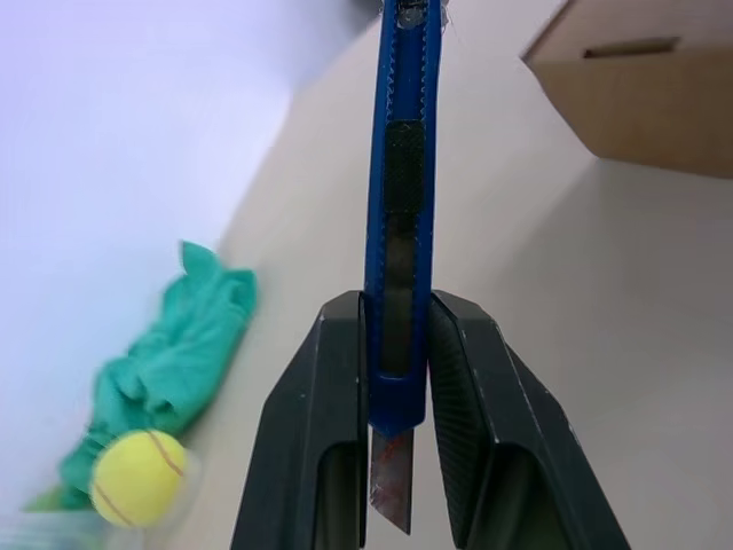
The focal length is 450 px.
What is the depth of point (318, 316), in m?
0.080
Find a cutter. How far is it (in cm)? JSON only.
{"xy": [401, 195], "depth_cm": 8.9}
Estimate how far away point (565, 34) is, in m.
0.184
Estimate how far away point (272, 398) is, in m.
0.066
